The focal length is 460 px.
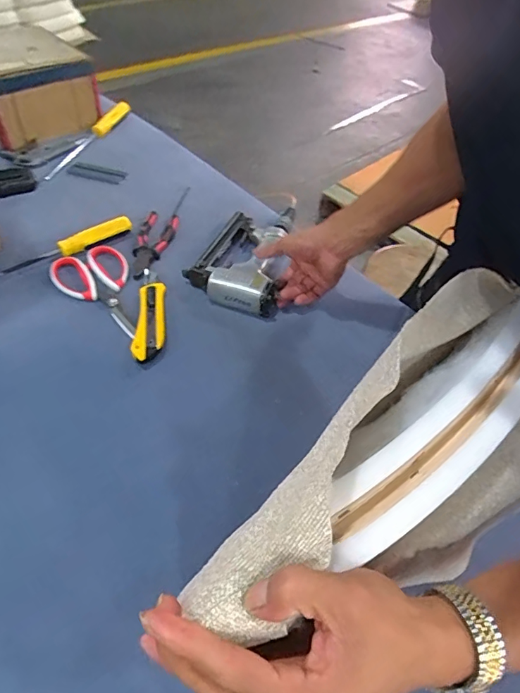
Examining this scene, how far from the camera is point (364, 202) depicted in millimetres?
534

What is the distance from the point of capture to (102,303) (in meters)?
0.628

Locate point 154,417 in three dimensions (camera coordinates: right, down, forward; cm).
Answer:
(-12.1, 8.2, 52.7)

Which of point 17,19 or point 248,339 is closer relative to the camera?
point 248,339

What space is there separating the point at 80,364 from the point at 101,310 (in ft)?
0.292

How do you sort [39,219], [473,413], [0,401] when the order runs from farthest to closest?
[39,219] → [0,401] → [473,413]

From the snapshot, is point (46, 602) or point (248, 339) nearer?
point (46, 602)

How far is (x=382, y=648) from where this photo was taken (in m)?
0.223

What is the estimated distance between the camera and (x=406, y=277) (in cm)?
124.7

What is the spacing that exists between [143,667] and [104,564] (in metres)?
0.092

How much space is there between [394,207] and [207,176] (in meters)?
0.489

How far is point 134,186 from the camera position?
0.820 meters

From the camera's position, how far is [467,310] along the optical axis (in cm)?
37.9

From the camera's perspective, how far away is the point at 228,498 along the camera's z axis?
0.474 metres

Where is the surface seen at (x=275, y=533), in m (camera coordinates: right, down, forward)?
(0.008, 0.100, 0.244)

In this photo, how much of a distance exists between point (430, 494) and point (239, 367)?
1.070ft

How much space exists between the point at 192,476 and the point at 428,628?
298mm

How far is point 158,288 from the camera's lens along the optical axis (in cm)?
64.3

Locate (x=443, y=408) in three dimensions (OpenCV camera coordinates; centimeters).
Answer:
(12.8, 4.3, 32.0)

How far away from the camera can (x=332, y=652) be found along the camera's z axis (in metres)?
0.221

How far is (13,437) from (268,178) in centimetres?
211.1

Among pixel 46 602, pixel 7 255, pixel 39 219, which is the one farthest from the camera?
pixel 39 219

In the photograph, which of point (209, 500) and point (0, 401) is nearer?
point (209, 500)
